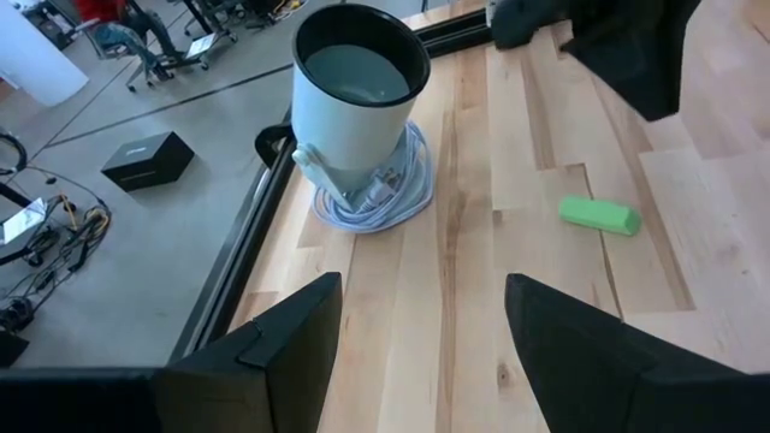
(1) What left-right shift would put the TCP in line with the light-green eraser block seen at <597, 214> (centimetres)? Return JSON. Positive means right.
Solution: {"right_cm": 15.9}
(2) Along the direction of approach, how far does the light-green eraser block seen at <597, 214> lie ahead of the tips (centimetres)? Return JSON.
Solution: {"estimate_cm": 20.2}
